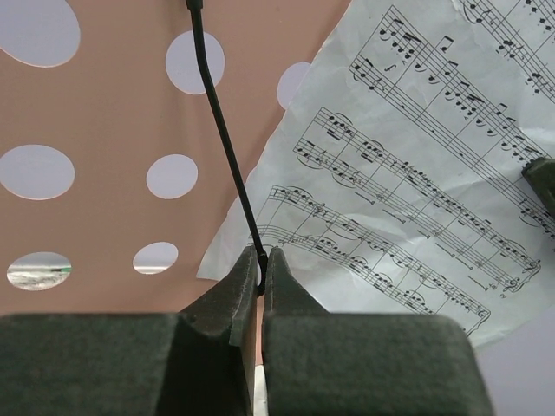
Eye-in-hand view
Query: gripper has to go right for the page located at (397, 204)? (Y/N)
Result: Y.
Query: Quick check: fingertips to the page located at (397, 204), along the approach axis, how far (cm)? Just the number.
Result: 4.3
